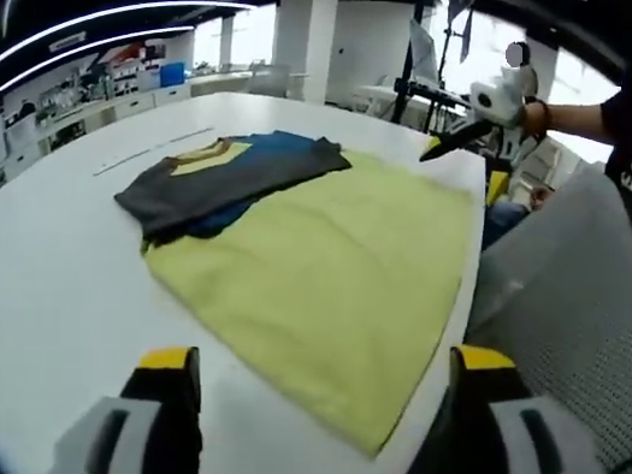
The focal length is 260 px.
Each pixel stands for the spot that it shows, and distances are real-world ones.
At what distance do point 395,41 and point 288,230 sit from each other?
5.356 meters

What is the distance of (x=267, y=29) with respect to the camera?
4148 mm

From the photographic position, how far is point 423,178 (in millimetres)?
384

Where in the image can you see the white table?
(36, 310)

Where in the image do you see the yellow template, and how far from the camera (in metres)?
(326, 274), 0.204 metres

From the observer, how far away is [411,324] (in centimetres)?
17.2

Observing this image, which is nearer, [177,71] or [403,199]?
[403,199]

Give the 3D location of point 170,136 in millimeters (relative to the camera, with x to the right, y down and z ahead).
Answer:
(-336, -233, 482)

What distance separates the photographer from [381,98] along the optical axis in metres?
1.977

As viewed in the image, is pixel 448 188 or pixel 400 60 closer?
pixel 448 188

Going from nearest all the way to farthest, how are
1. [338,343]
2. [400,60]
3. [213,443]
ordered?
[213,443] → [338,343] → [400,60]

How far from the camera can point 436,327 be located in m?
0.169

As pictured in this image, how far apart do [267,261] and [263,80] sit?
3005mm

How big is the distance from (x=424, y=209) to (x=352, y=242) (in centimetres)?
12.9

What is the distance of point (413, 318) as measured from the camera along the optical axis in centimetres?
17.6

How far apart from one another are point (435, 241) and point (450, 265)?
3.6 cm

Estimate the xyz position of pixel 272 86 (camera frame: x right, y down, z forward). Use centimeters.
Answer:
(-50.2, -172.2, 250.2)

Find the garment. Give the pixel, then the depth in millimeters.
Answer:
[235,184], 299 millimeters

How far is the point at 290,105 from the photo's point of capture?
779 millimetres

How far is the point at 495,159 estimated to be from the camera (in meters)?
0.275
